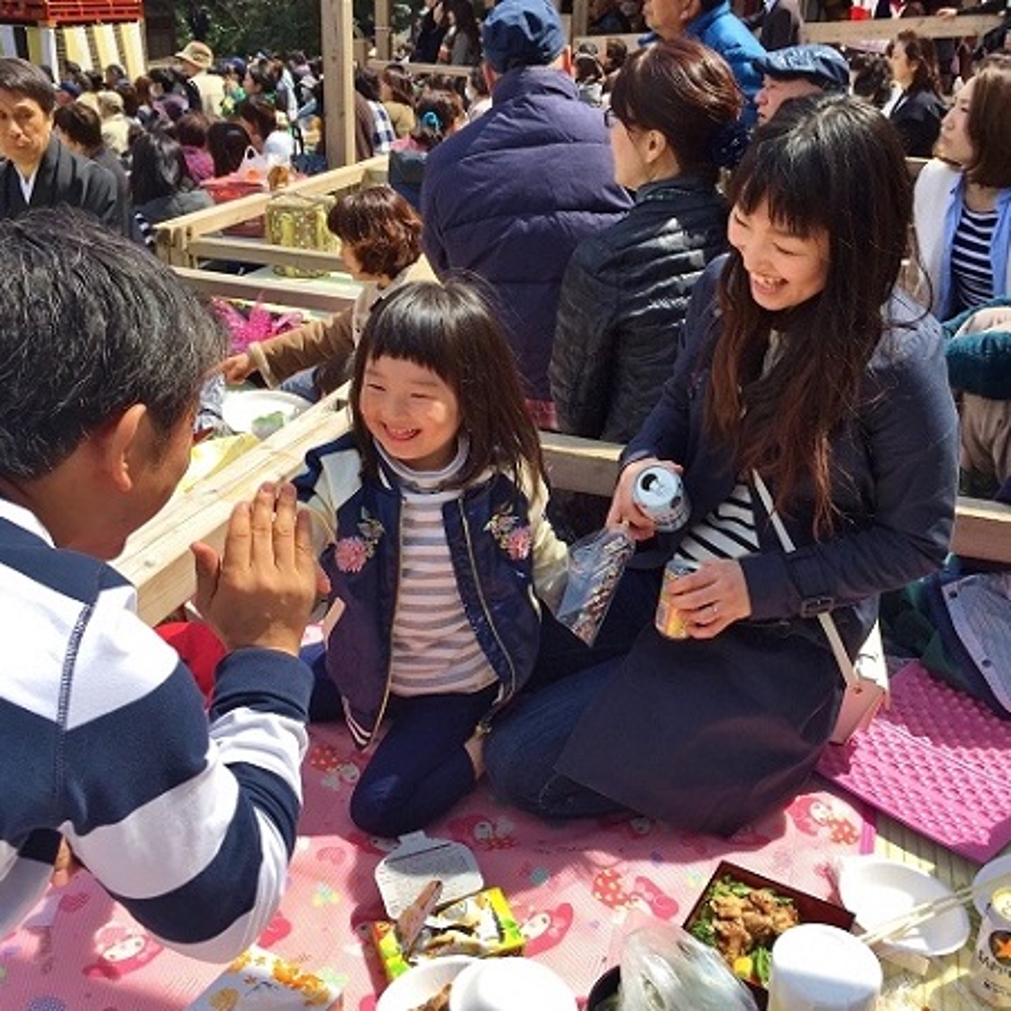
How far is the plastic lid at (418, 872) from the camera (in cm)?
201.6
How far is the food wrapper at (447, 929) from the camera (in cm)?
187.8
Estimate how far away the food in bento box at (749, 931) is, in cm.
181.3
